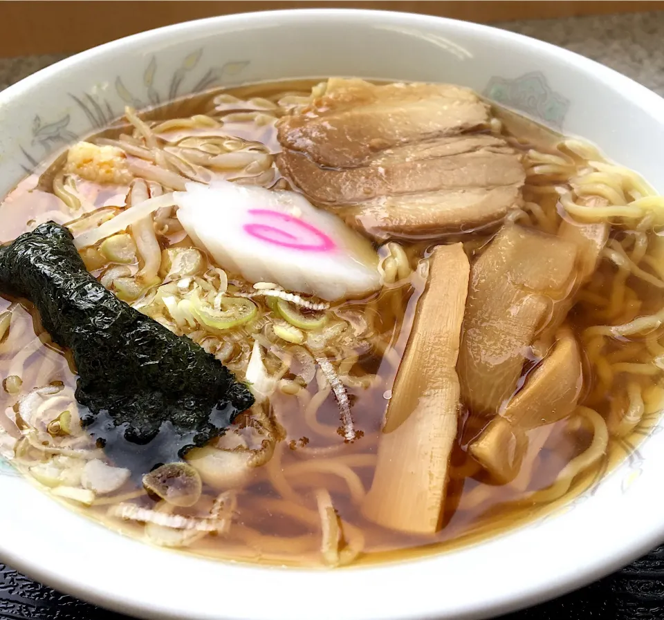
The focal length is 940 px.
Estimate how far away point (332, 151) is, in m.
0.290
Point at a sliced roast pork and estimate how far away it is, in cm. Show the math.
Location: (402, 158)
Opposite edges: (279, 137), (524, 179)
Apparent size = sqrt((524 - 279)^2 + (179 - 137)^2) = 249 px
Actual size: about 7.7 cm
Distance from the camera = focal length * actual size / apparent size = 940 * 7.7 / 249 = 29.1 cm
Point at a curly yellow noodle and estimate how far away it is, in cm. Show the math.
Location: (578, 460)
Opposite edges: (548, 501), (604, 420)
Apparent size = sqrt((604 - 548)^2 + (501 - 420)^2) = 98 px
Actual size: about 2.4 cm
Distance from the camera = focal length * actual size / apparent size = 940 * 2.4 / 98 = 23.0 cm
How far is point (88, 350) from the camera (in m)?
0.225
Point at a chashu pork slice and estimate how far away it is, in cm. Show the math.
Location: (418, 186)
Opposite edges: (294, 184), (524, 180)
Apparent size = sqrt((524 - 294)^2 + (184 - 180)^2) = 230 px
Actual size: about 6.9 cm
Distance from the camera = focal length * actual size / apparent size = 940 * 6.9 / 230 = 28.2 cm
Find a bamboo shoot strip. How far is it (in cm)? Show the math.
Location: (422, 405)
Opposite edges: (400, 529), (454, 245)
Apparent size = sqrt((454 - 400)^2 + (529 - 245)^2) = 289 px
Actual size: about 7.1 cm
Distance from the camera = focal length * actual size / apparent size = 940 * 7.1 / 289 = 23.1 cm
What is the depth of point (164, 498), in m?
0.220
